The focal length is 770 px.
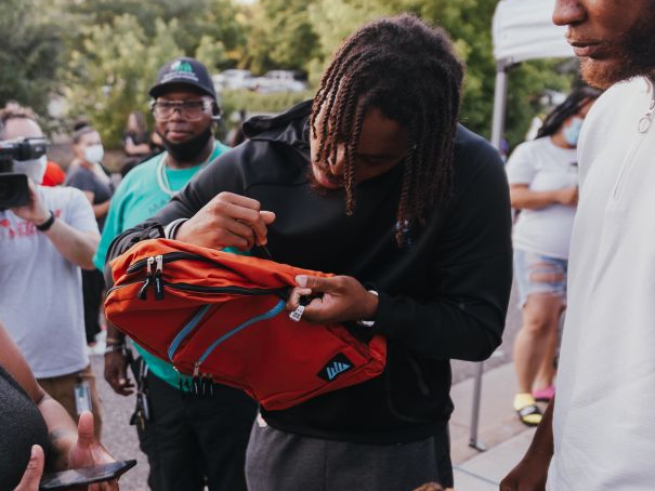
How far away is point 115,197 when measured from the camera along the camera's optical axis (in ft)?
10.4

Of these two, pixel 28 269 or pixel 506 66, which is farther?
pixel 506 66

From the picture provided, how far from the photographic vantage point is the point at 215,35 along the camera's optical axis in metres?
33.1

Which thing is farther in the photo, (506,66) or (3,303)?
(506,66)

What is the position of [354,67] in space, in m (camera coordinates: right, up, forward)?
(0.05, 0.39, 1.70)

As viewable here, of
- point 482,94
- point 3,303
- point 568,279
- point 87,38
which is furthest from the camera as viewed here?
point 87,38

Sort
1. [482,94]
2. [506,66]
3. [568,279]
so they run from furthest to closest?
[482,94] → [506,66] → [568,279]

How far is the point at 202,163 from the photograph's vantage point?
311 cm

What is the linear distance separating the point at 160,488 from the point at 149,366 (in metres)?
0.54

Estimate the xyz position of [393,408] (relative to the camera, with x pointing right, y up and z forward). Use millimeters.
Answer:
(150, -383, 1839)

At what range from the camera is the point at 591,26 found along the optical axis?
1.42 metres

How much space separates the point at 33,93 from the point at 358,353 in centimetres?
1980

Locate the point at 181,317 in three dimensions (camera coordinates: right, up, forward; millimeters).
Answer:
(-316, -156, 1633)

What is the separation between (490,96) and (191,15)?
2236 cm

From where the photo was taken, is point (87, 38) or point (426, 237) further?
point (87, 38)

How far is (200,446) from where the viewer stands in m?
2.84

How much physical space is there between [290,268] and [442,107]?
1.60 ft

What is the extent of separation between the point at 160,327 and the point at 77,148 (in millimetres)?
5637

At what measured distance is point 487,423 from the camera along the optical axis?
16.4 ft

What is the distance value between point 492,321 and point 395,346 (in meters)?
0.22

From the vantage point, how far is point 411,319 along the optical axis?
1719 millimetres

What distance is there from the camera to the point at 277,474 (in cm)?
191

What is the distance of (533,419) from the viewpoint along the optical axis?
492 cm
